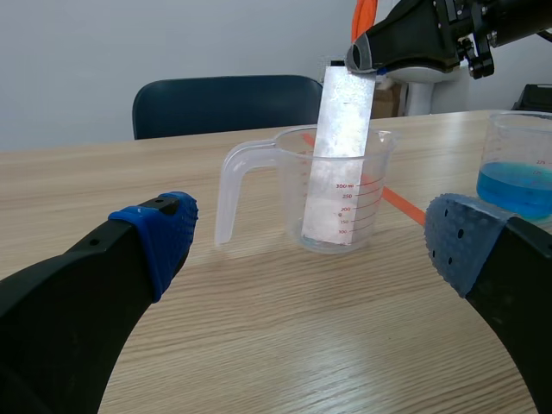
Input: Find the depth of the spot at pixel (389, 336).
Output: Roughly 0.7 feet.
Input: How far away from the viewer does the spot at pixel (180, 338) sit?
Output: It's about 0.7 feet away.
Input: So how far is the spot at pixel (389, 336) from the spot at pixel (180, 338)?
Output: Around 0.4 feet, point to point.
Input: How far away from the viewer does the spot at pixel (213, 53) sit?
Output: Approximately 4.7 feet.
